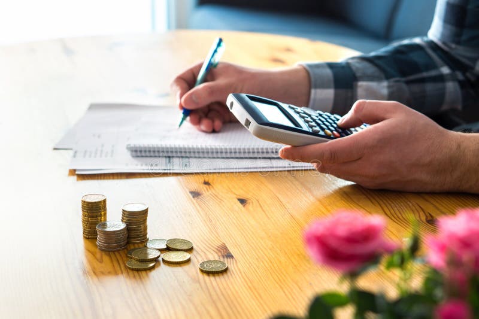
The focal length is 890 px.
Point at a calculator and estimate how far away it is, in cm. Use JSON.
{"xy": [286, 121], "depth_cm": 92.4}
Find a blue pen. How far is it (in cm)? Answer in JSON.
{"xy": [206, 67], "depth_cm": 110.1}
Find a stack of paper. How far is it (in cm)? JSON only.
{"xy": [148, 124], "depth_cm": 110.3}
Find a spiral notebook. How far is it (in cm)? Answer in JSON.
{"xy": [202, 143], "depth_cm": 103.2}
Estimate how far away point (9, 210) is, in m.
0.87
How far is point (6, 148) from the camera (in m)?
1.00
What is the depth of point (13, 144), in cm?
101.5
